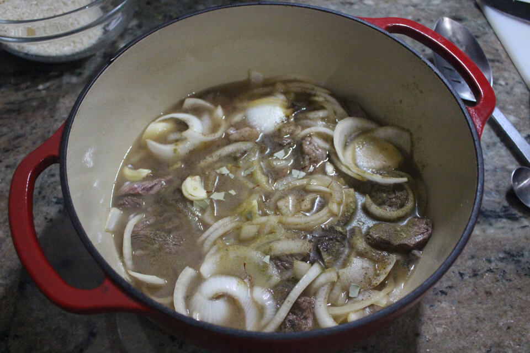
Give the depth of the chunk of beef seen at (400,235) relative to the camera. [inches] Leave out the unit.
15.5

